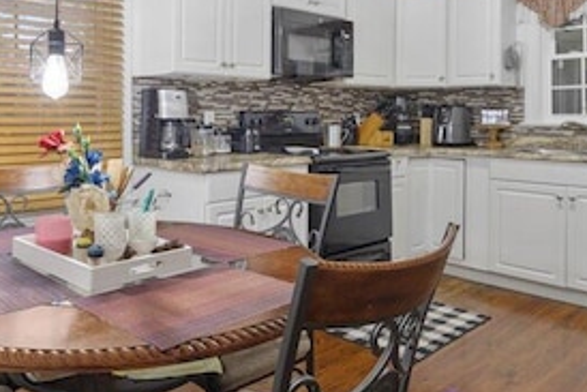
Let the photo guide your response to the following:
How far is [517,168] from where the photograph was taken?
393cm

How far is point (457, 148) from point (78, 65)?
9.27 feet

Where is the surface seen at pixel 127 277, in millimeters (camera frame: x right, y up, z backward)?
(-393, -188, -1319)

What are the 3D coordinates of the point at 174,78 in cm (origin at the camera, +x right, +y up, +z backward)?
(-75, 73, -346)

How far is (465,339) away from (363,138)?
1933mm

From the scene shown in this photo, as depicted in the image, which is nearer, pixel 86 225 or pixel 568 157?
pixel 86 225

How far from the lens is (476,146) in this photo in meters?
4.66

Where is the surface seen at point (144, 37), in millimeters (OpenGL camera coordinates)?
(-855, 900, -3131)

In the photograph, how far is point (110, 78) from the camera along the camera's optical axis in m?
3.06

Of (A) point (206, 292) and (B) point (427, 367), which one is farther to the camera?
(B) point (427, 367)

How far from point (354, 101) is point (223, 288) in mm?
3696

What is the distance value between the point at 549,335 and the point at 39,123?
112 inches

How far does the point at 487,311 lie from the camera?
364 cm

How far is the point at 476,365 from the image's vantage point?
2.87 metres

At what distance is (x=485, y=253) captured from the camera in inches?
163

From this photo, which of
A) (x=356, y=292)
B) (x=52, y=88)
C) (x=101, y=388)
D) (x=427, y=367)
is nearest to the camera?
(x=356, y=292)

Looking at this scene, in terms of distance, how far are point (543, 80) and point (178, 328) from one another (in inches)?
161

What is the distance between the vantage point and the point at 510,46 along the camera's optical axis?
4469 mm

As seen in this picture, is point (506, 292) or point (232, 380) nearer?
point (232, 380)

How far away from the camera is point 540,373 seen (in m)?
2.83

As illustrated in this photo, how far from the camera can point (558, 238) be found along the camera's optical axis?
12.5 feet

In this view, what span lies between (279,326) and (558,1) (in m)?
3.99

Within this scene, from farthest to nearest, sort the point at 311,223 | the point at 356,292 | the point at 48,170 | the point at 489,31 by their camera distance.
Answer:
the point at 489,31 > the point at 311,223 > the point at 48,170 > the point at 356,292
